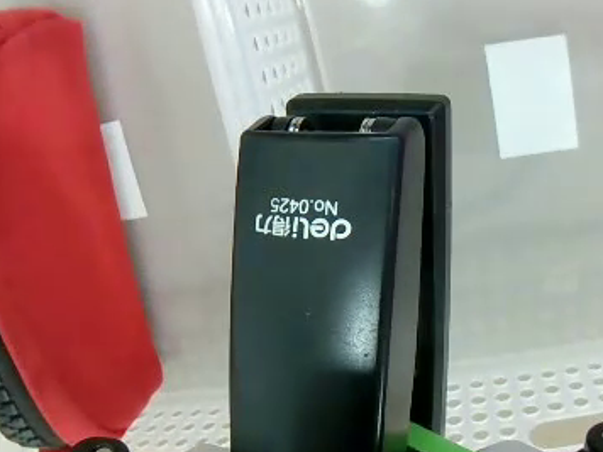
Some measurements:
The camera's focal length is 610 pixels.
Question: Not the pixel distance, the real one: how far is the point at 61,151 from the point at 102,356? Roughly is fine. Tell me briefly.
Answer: Taking depth into account, the point at 61,151 and the point at 102,356 are 0.10 m apart.

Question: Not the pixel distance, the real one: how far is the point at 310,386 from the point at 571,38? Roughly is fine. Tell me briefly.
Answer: Taking depth into account, the point at 310,386 and the point at 571,38 are 0.21 m apart.

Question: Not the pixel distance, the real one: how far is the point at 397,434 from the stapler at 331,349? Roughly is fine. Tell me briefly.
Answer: Taking depth into account, the point at 397,434 and the stapler at 331,349 are 0.02 m apart.

